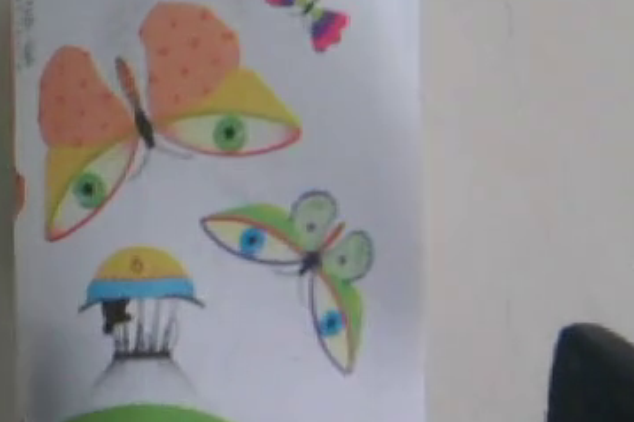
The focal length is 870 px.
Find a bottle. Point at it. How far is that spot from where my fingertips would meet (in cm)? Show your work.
Where the fingertips would meet: at (255, 397), depth ≈ 12.0 cm
Bottle: at (211, 169), depth ≈ 11.4 cm
Forward = object depth - fingertip depth = 11.4 - 12.0 = -0.6 cm
Right of the fingertips ≈ -0.6 cm
Down from the fingertips ≈ -3.1 cm
Straight-line distance = √(forward² + right² + down²) = √((-0.6)² + (-0.6)² + (-3.1)²) = 3.2 cm
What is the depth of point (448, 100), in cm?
19.5
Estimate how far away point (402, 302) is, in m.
0.125
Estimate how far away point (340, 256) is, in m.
0.119
